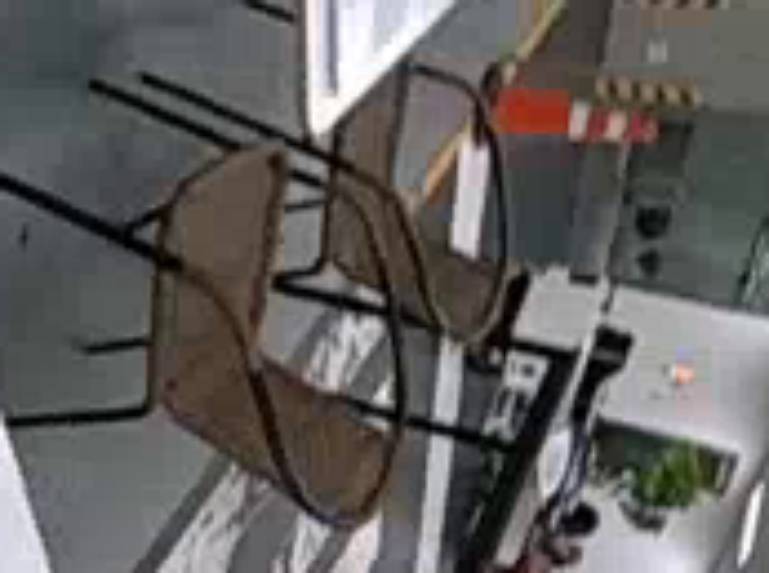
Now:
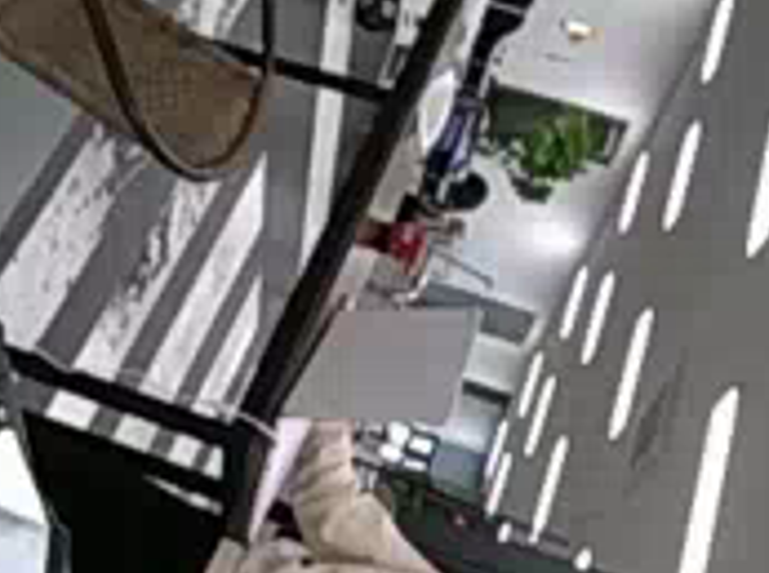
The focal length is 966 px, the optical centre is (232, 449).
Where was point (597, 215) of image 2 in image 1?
[715, 544]
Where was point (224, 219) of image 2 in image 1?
[342, 547]
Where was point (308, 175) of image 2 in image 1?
[422, 507]
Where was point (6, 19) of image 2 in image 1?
[179, 387]
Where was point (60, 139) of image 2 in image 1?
[198, 478]
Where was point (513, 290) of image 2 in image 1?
out of view
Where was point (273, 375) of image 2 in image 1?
out of view
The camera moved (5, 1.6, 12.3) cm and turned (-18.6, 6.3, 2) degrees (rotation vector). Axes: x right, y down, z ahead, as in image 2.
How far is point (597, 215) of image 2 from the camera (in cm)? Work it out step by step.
Match in image 1: (715, 544)
Lens distortion: small
With the camera's turn undone = (715, 544) rotated by (18.6, -6.3, -2) degrees = (595, 214)
Disparity in x = 595 - 597 = -2 px, too small to triangulate
Depth ≈ 954.1 cm
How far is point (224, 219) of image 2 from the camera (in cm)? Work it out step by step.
Match in image 1: (342, 547)
Lens distortion: small
With the camera's turn undone = (342, 547) rotated by (18.6, -6.3, -2) degrees = (233, 227)
Disparity in x = 233 - 224 = 9 px, too small to triangulate
Depth ≈ 451.1 cm
